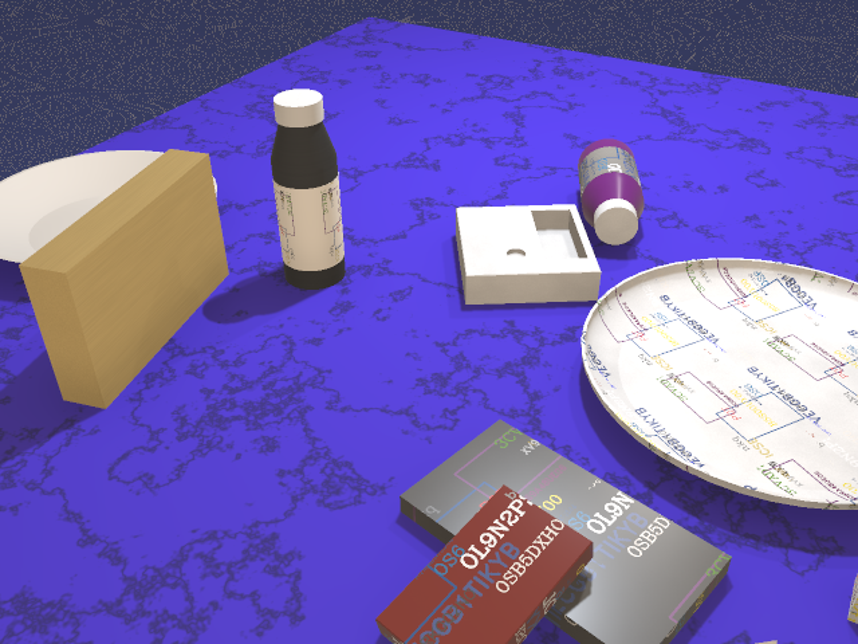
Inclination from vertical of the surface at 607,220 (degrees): 1 degree
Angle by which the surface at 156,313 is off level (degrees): 90 degrees
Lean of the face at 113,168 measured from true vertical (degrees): 56 degrees
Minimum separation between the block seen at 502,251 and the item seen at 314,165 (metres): 0.080 m
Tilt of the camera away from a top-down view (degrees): 55 degrees
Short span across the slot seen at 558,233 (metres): 0.029 m
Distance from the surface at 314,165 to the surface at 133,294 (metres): 0.134 m
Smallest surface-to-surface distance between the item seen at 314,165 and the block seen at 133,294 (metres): 0.039 m
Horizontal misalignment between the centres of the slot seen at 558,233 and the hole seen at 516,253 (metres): 0.041 m
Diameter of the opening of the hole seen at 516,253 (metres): 0.013 m
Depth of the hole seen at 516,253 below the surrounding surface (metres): 0.003 m
